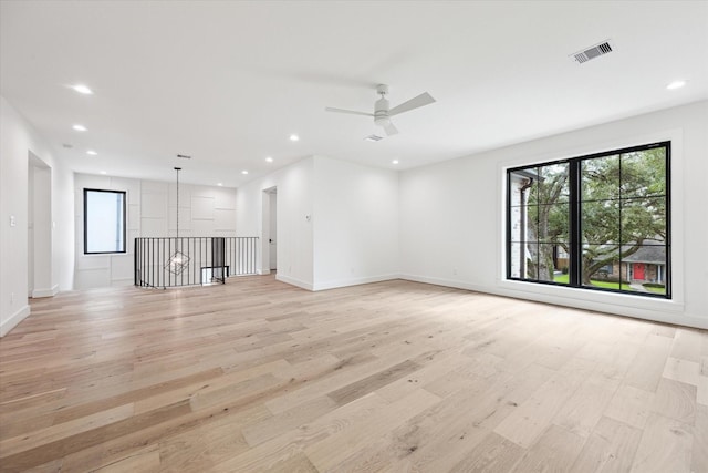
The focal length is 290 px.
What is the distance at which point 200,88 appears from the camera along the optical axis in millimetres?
3240

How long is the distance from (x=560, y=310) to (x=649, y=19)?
3.68 meters

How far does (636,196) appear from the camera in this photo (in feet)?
13.8

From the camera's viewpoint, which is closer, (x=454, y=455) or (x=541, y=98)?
(x=454, y=455)

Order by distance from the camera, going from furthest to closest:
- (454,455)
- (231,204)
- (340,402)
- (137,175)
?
(231,204) → (137,175) → (340,402) → (454,455)

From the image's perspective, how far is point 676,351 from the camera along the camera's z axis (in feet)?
9.48

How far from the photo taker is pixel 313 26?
2.30 metres

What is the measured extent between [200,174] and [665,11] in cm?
879

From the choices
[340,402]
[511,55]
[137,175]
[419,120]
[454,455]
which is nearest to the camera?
[454,455]

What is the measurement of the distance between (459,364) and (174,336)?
10.3ft

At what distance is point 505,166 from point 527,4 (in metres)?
3.73

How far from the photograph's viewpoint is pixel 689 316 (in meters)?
3.63

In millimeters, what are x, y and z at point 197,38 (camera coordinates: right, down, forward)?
(-1319, -1668, 2418)

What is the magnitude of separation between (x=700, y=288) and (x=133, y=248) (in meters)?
12.1

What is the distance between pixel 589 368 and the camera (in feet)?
8.36

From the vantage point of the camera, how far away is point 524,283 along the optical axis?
5188mm

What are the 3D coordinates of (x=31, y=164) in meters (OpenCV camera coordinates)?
(-5.54, -1.24, 4.93)

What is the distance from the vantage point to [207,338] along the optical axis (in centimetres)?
325

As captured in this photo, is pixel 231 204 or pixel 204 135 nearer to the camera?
pixel 204 135

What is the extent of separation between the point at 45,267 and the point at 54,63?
4.31 m

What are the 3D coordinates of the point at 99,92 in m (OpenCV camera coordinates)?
(-2.93, -1.65, 3.30)

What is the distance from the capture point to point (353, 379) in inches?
92.0

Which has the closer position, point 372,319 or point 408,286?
point 372,319
